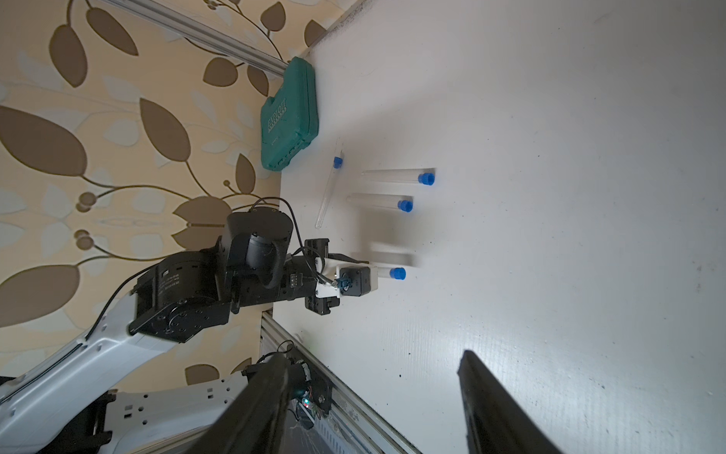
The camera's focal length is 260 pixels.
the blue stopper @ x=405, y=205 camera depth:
38 cm.
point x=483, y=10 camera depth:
31 cm.
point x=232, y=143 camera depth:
75 cm.
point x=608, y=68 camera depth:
22 cm.
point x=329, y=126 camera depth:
56 cm.
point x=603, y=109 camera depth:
22 cm.
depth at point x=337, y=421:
51 cm.
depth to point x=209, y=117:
71 cm.
